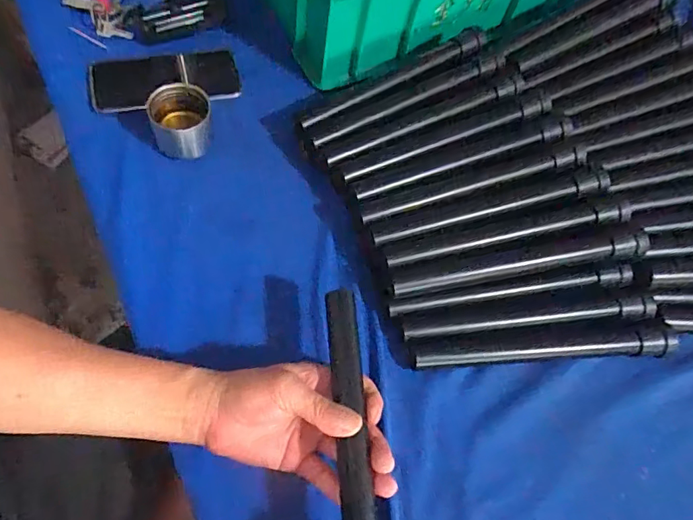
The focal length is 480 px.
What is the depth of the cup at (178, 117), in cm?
50.4
